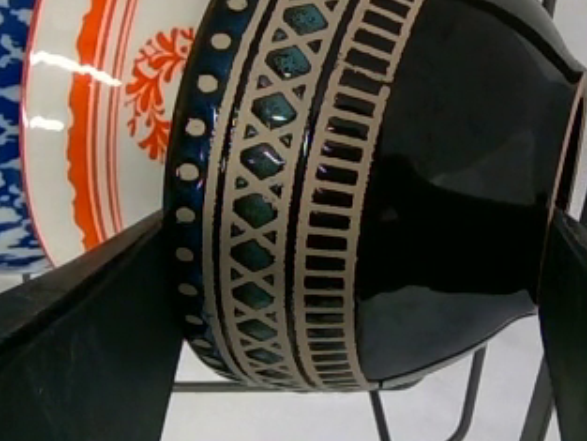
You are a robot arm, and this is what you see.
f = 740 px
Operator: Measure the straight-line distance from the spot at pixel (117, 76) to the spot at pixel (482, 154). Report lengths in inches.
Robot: 2.7 in
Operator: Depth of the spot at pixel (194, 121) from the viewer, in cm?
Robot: 11.9 cm
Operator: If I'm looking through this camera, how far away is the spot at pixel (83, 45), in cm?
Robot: 14.0 cm
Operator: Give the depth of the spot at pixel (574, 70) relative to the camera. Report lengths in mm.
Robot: 133 mm
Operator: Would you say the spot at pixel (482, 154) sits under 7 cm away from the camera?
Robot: nope
